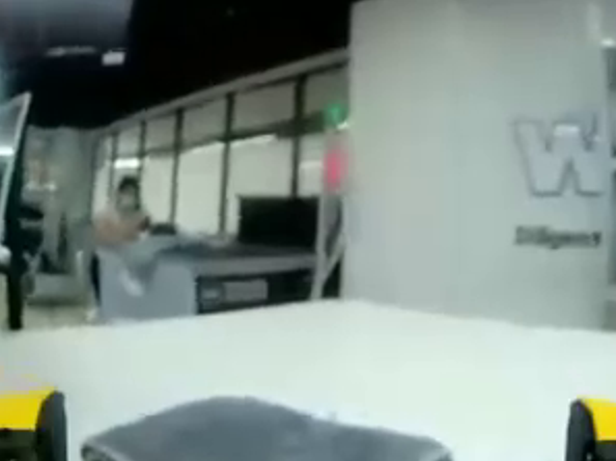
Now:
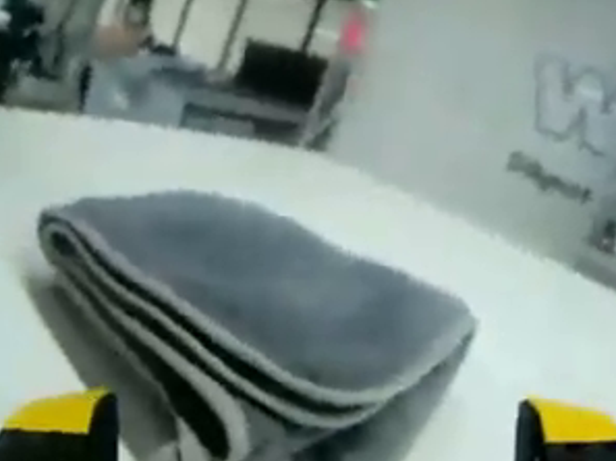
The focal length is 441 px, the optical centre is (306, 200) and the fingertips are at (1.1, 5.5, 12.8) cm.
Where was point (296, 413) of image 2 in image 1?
out of view
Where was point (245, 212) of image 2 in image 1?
[242, 408]
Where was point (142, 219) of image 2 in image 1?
[158, 436]
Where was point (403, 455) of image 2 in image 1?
out of view
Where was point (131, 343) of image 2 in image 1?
out of view
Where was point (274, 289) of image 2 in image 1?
out of view
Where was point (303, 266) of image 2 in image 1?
[292, 442]
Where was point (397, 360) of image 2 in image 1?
out of view
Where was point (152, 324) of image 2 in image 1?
out of view
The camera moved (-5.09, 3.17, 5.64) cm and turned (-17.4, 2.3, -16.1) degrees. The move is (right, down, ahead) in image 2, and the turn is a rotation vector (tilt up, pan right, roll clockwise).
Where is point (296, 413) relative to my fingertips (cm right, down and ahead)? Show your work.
Same point in image 1: out of view, so can't triangulate
Depth ~ 12.1 cm
Right of the camera ~ -0.3 cm
Down from the camera ~ 6.4 cm
Offset = (right, down, depth) - fingertips = (-0.3, 6.4, 12.1) - (1.1, 5.5, 12.8) = (-1.4, 0.9, -0.7) cm
Is that point where the fingertips would close? yes
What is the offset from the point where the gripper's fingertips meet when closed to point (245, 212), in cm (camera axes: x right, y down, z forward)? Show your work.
Same point in image 1: (242, 408)
Lens distortion: too large to triangulate
Depth ~ 26.8 cm
Right of the camera = (x - centre x) * depth / focal length = (245 - 306) * 26.8 / 441 = -3.7 cm
Down from the camera = (y - centre y) * depth / focal length = (212 - 200) * 26.8 / 441 = 0.7 cm
Offset = (right, down, depth) - fingertips = (-3.7, 0.7, 26.8) - (1.1, 5.5, 12.8) = (-4.8, -4.8, 14.0) cm
Is that point where the fingertips would close? no
